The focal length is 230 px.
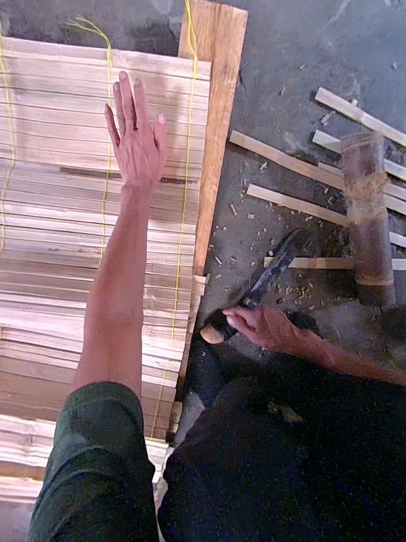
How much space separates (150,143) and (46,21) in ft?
1.044

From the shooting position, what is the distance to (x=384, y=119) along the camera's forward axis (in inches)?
20.03

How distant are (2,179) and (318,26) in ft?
2.255

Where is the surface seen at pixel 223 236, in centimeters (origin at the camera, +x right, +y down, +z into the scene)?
(4.4, -7.6, 50.1)

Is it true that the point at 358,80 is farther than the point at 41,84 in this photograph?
Yes

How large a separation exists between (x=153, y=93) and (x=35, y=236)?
0.340 m

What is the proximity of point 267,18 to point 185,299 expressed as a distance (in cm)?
57.4

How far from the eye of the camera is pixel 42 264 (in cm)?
42.2

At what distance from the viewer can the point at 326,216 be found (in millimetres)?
508

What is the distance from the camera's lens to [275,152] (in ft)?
1.578

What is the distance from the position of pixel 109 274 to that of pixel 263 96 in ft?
1.551

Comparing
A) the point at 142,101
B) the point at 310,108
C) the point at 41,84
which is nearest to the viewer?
the point at 142,101

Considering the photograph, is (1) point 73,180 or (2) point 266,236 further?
(2) point 266,236

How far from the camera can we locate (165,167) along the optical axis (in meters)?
0.425

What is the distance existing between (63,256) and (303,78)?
0.602 metres

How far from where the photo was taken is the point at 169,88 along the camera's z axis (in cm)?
41.5

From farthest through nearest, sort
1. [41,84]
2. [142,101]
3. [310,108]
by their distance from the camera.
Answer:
[310,108] > [41,84] > [142,101]

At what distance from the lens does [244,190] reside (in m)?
0.492

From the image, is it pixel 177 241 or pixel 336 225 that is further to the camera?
pixel 336 225

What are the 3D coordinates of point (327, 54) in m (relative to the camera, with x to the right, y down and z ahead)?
(0.257, -0.447, 0.474)

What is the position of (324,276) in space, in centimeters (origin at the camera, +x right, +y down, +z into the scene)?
(28.0, 1.2, 52.9)

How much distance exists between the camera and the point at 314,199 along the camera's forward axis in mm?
510

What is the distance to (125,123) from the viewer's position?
37.5 centimetres
